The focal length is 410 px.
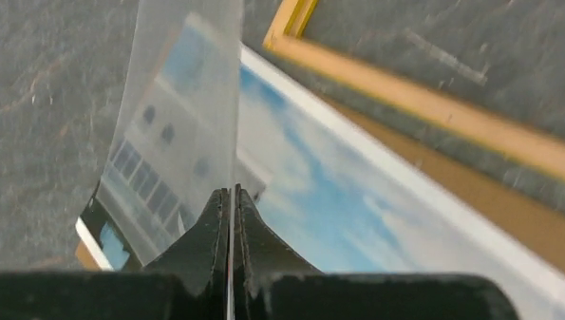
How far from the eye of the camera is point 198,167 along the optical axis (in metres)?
0.400

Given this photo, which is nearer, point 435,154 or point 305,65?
point 435,154

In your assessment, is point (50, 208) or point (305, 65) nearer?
point (305, 65)

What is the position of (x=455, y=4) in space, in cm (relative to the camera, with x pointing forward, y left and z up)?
(30.6, -12.3, 11.2)

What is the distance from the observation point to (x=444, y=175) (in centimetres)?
29.8

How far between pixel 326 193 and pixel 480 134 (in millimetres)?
117

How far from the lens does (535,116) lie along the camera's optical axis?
0.280 meters

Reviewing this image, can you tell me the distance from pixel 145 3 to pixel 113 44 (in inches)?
2.65

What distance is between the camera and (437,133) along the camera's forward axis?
30.5 centimetres

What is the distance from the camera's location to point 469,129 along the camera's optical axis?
278 millimetres

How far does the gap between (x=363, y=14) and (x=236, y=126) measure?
0.144m

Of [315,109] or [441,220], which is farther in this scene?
[315,109]

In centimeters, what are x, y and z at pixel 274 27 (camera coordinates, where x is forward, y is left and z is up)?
(35.2, 0.7, 11.4)

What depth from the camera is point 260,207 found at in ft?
1.191

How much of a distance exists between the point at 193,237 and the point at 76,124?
1.579 ft

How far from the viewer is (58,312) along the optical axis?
0.030 m

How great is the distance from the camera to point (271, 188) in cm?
36.0

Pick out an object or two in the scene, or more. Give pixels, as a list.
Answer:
- clear sheet [187, 93]
